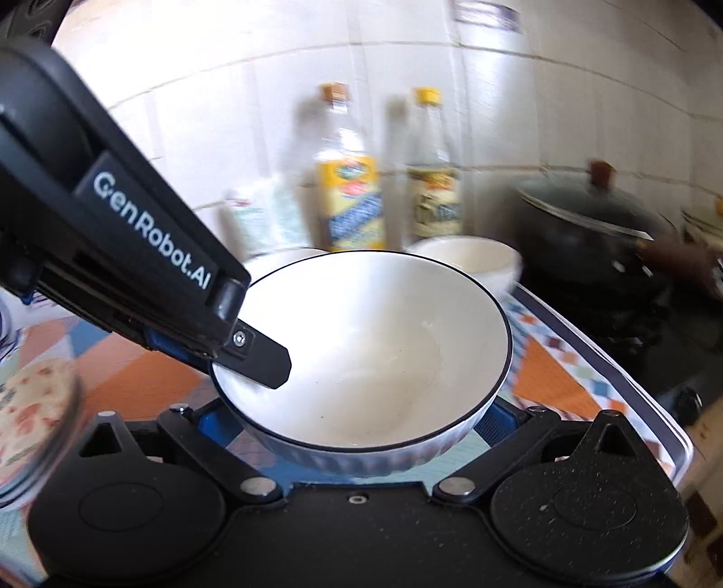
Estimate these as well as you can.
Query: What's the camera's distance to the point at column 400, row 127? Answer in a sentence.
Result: The point at column 400, row 127 has a depth from the camera of 16.9in.
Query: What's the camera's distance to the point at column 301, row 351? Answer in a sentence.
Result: The point at column 301, row 351 has a depth from the camera of 5.9in.
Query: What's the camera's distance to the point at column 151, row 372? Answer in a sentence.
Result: The point at column 151, row 372 has a depth from the camera of 12.2in.
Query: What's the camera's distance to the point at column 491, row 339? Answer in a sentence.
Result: The point at column 491, row 339 has a depth from the camera of 4.6in.
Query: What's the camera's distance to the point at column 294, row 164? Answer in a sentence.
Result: The point at column 294, row 164 has a depth from the camera of 17.1in.
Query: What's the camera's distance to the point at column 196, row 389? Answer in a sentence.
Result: The point at column 196, row 389 has a depth from the camera of 11.1in.
